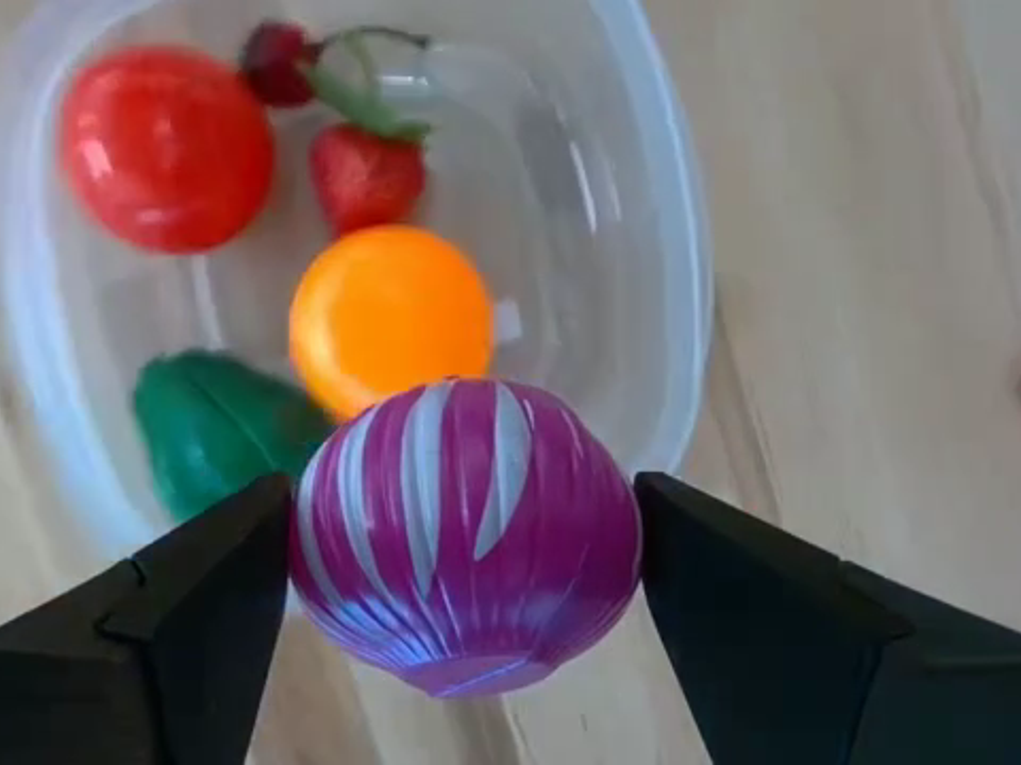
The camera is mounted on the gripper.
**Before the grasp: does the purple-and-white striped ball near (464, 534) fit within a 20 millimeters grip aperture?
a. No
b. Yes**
a. No

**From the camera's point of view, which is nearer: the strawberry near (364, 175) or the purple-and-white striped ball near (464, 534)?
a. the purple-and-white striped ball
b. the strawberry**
a. the purple-and-white striped ball

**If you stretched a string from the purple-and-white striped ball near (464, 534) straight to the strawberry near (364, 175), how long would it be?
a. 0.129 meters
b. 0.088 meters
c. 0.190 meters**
a. 0.129 meters

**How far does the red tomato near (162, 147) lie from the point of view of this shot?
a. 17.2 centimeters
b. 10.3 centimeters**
a. 17.2 centimeters

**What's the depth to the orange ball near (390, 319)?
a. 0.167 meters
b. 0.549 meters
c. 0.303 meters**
a. 0.167 meters

